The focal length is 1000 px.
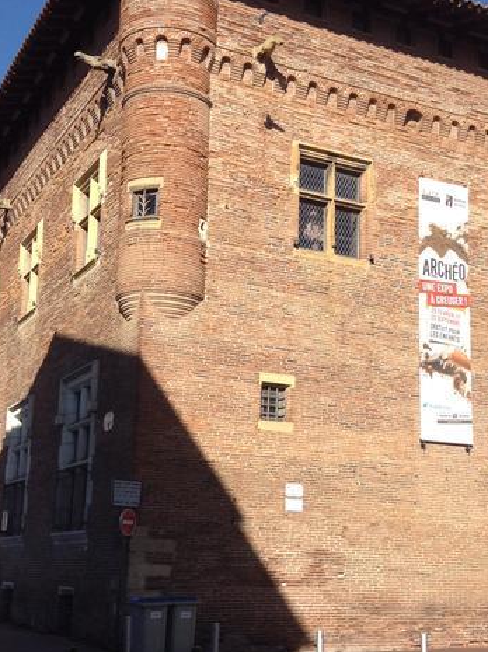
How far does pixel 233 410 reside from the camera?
59.8ft

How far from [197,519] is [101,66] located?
904 cm

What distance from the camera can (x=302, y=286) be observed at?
769 inches

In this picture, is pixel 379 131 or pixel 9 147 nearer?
pixel 379 131

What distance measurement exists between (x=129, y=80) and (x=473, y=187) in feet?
26.1

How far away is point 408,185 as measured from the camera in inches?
838

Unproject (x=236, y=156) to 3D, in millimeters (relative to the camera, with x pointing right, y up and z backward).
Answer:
(-144, 3274, -19444)

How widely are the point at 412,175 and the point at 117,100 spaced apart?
6.39m

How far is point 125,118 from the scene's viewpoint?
1921 centimetres

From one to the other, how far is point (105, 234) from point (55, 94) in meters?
6.08

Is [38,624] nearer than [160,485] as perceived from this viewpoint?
No

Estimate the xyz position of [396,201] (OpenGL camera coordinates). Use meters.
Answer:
(3.21, 2.63, -21.08)

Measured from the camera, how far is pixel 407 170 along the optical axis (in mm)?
21357

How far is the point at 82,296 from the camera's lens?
21.3 m

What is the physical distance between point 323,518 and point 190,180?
6.76 m

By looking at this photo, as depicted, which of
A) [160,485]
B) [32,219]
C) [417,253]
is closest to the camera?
[160,485]

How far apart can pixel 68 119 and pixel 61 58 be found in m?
1.64

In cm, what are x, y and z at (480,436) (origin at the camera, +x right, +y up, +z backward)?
(493, -231, -2063)

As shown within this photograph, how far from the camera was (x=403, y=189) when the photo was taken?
21.2 m

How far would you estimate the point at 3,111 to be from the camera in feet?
87.6

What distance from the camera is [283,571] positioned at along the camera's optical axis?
59.0 ft

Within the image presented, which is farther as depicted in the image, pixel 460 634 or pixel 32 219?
pixel 32 219

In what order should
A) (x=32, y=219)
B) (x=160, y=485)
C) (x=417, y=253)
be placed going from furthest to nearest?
(x=32, y=219) → (x=417, y=253) → (x=160, y=485)
